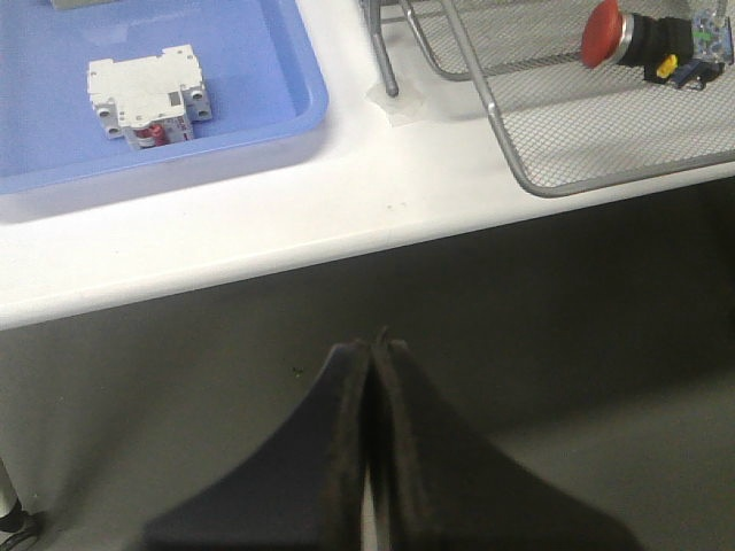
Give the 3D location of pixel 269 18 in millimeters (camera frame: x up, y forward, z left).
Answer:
(191, 469, 82)

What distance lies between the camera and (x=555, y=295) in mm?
1194

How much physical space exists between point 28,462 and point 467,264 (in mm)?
943

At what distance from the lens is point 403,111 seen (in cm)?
44.2

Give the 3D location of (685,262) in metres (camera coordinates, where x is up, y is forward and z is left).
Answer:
(-0.027, 1.224, -0.683)

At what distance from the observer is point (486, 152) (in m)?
0.42

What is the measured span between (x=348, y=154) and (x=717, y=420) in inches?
40.42

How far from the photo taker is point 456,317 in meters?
1.18

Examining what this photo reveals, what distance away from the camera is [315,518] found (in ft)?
0.19

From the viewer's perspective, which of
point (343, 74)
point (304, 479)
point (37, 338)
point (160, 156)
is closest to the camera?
point (304, 479)

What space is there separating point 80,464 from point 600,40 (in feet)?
3.69

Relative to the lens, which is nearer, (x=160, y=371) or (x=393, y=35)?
(x=393, y=35)

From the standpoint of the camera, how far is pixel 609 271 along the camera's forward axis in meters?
1.21

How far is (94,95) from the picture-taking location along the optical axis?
38.5cm

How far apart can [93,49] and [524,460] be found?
3.160 ft

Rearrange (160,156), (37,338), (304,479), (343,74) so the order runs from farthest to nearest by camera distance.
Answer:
1. (37,338)
2. (343,74)
3. (160,156)
4. (304,479)

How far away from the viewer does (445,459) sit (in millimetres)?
73

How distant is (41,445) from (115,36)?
0.92 meters

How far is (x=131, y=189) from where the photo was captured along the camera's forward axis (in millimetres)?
396

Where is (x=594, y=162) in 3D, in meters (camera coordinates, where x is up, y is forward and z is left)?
(0.064, 0.414, -0.165)

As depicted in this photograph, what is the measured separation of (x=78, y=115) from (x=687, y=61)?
0.41 meters

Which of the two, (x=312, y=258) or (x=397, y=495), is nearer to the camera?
(x=397, y=495)
